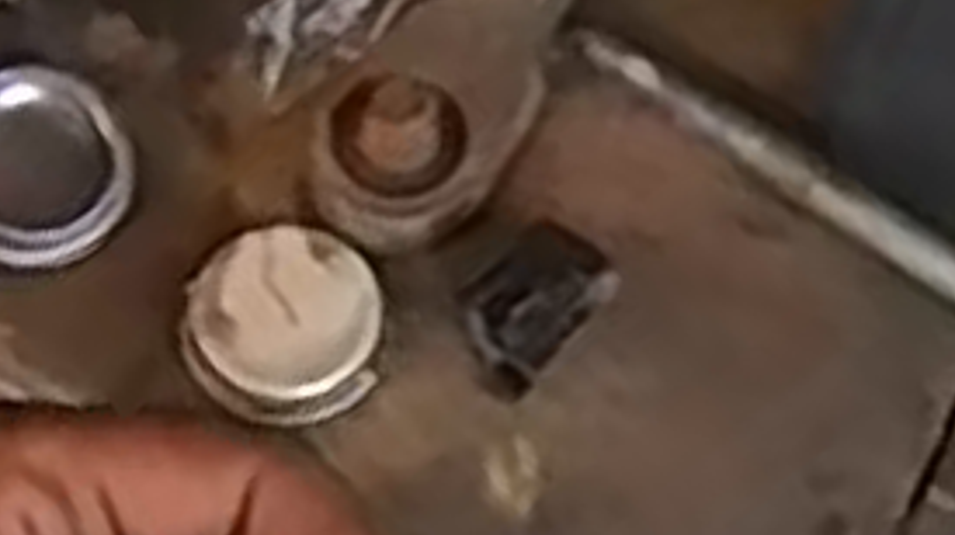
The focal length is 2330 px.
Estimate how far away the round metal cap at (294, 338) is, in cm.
51.0
